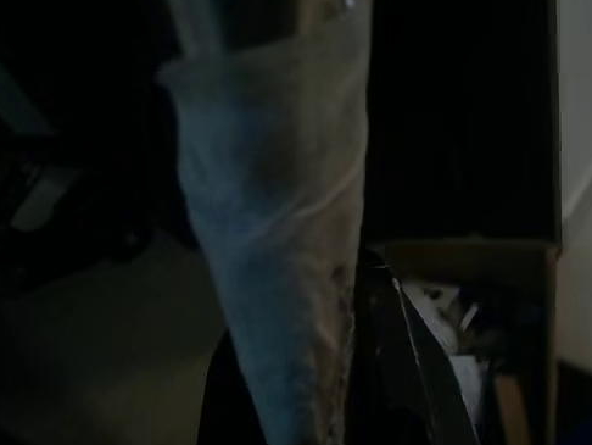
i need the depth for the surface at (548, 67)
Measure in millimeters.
Close to 652mm.
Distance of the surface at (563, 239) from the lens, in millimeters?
Approximately 889mm.
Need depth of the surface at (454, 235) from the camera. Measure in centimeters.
That's 96.5cm.
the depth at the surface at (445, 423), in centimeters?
Looks like 6.5cm.
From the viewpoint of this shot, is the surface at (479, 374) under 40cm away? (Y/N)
N.
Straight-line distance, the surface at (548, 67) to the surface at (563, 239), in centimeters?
Approximately 36.6cm.
